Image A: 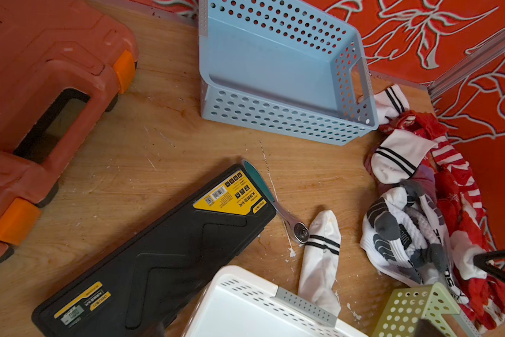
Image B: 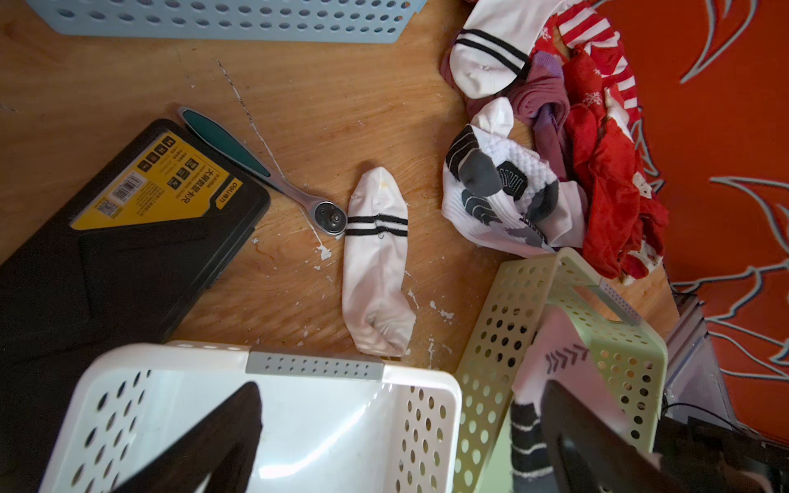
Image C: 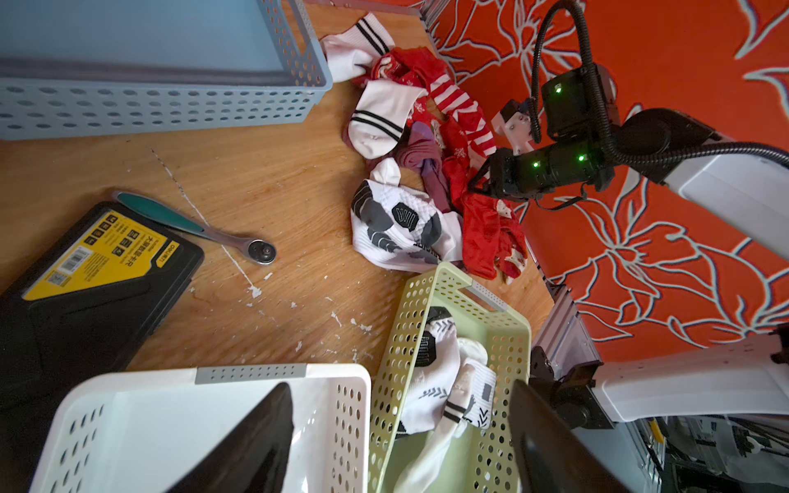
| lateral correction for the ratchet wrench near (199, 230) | left |
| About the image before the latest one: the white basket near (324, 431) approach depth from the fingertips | 8 cm |
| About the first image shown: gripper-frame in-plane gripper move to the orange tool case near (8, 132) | left 24 cm / up 4 cm |
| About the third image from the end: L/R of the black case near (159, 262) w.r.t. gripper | left |
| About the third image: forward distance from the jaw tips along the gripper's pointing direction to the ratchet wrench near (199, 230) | 19 cm |
